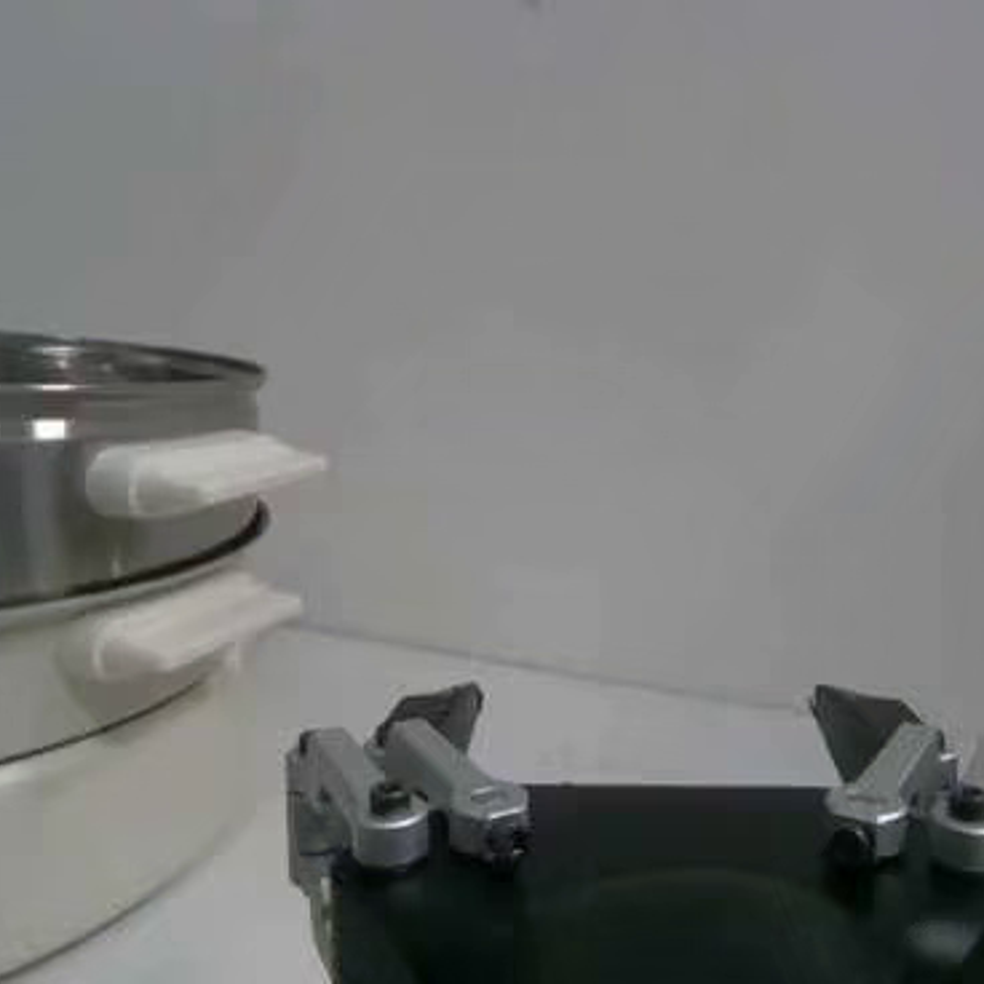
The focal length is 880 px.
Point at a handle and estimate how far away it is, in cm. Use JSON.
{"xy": [156, 479], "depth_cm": 29.5}
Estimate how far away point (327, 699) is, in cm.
57.4
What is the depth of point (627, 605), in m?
0.63
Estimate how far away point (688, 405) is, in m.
0.60
